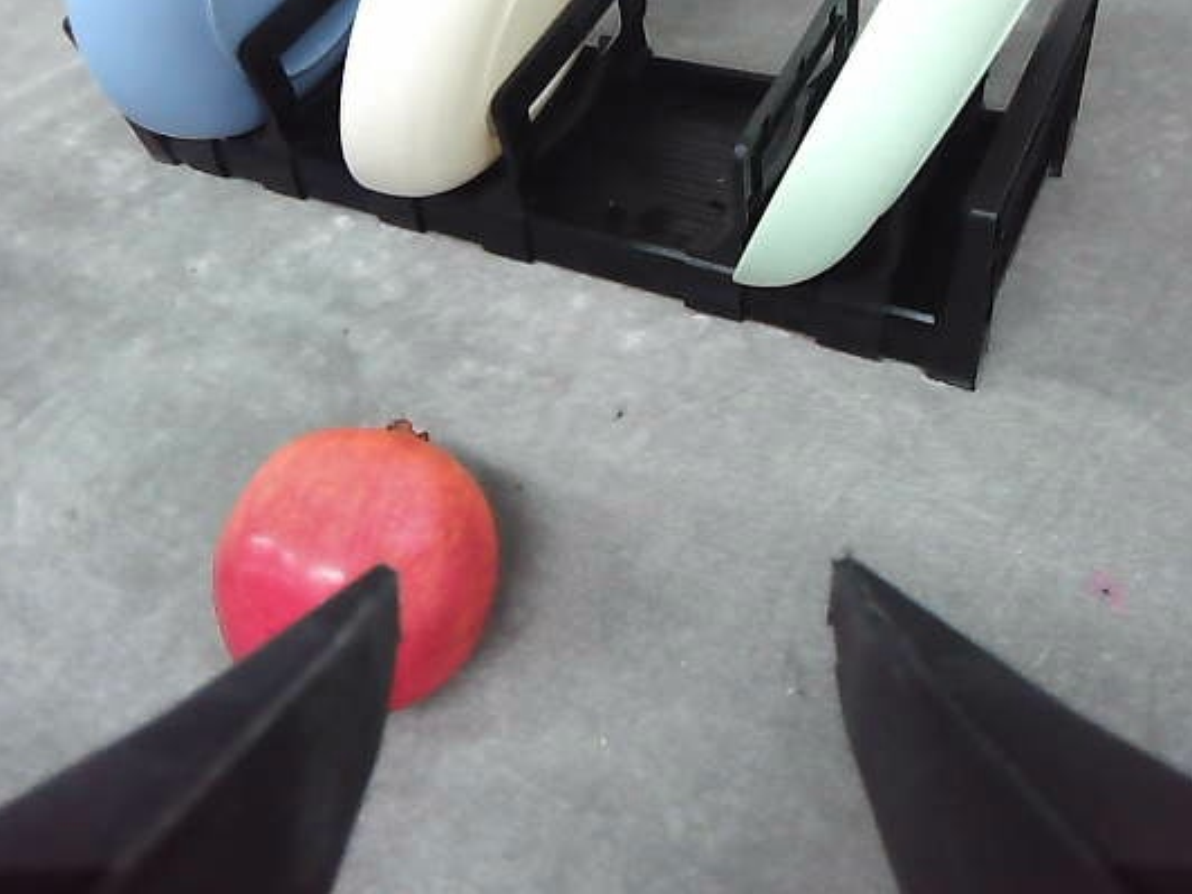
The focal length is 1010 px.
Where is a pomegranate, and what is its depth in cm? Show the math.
Pixel: (350, 500)
Edge pixels: (234, 511), (492, 595)
Size in pixels = √((492 − 234)² + (595 − 511)²) = 271 px
Real size ≈ 7.3 cm
Distance from the camera = focal length × real size ÷ size in pixels = 1010 × 7.3 ÷ 271 = 27.2 cm
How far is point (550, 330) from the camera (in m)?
0.38
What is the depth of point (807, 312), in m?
0.35
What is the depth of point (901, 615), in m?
0.11
